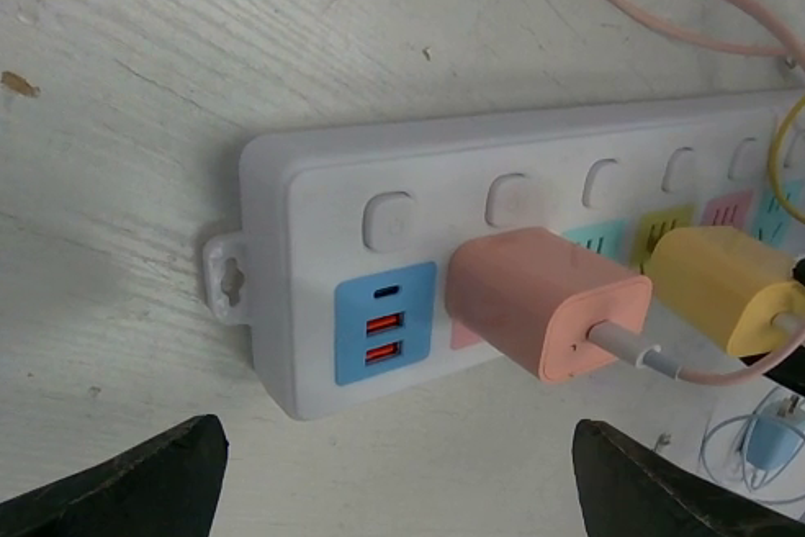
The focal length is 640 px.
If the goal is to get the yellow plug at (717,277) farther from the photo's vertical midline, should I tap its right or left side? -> left
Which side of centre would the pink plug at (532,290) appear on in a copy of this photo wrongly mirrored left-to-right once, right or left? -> left
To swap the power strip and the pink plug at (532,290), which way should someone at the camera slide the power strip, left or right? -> right
